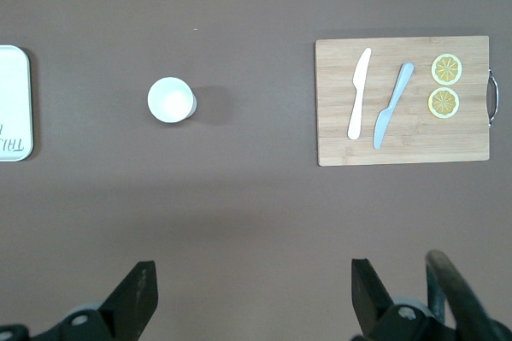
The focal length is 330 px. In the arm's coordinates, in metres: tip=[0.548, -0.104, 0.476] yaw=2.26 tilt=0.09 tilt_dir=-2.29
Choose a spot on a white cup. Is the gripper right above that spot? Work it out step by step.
White cup: at (172, 100)
Going straight down, the gripper lands at: (271, 167)
Gap right in the picture ≈ -0.164 m
Gap up in the picture ≈ 0.122 m
Picture right, in the arm's axes = (cos(yaw), sin(yaw)) = (cos(2.26), sin(2.26)) = (-0.636, 0.772)
Picture up, in the arm's axes = (-sin(yaw), cos(yaw)) = (-0.772, -0.636)
Move = gap right × picture right + gap up × picture up = -0.164 × (-0.636, 0.772) + 0.122 × (-0.772, -0.636) = (0.010, -0.204) m
New position = tip + move = (0.548, -0.104) + (0.010, -0.204) = (0.558, -0.308) m
Distance to move = √(0.010² + (-0.204)²) = 0.204 m
Lined up (within 0.02 m)? 0.204 ≥ 0.02, so no
